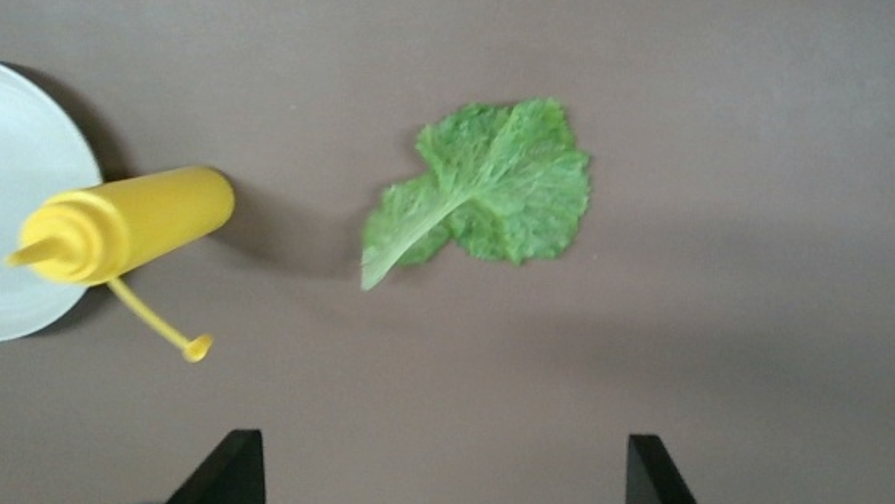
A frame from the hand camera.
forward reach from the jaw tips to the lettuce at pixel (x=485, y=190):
259 millimeters
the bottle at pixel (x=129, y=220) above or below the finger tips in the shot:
above
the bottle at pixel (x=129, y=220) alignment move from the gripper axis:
168 millimeters left, 44 millimeters up
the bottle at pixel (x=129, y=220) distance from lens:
306 millimeters
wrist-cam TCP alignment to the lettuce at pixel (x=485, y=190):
9 millimeters right, 52 millimeters up
